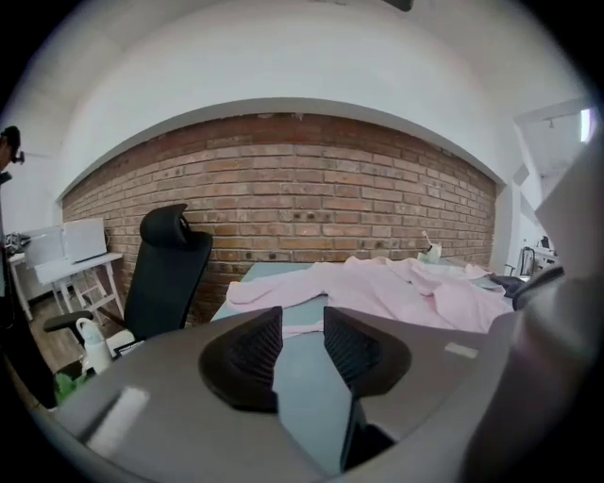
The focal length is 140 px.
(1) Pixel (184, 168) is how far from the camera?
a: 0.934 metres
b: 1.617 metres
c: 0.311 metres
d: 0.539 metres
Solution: d: 0.539 metres
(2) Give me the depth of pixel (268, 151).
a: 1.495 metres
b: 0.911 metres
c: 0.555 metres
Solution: c: 0.555 metres
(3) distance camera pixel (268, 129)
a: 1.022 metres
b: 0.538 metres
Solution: b: 0.538 metres
